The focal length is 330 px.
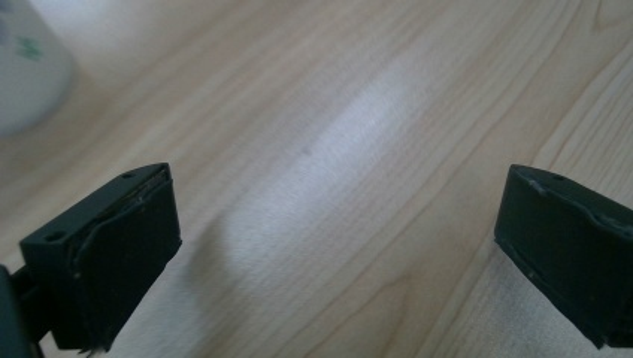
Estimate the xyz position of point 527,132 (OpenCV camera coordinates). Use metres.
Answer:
(0.078, -0.017, 0.119)

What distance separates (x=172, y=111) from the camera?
0.417 ft

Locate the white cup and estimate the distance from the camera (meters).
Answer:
[24,63], 0.117 meters

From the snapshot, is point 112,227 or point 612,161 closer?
point 112,227

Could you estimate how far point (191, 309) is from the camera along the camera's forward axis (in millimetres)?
97

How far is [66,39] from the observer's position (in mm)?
145

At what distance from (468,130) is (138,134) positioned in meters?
0.124

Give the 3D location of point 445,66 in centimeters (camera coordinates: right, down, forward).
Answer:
(5.3, -4.6, 13.2)

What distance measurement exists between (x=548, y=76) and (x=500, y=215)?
0.253 ft

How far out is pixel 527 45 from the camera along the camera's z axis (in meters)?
0.136

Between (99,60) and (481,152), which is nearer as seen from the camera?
(481,152)

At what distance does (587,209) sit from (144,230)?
0.095 metres

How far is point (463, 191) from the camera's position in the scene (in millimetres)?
110

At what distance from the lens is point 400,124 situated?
12.2 cm

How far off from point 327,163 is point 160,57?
0.290 ft

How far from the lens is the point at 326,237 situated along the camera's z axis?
0.345ft

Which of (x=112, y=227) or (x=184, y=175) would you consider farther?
(x=184, y=175)

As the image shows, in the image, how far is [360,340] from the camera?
0.093 m
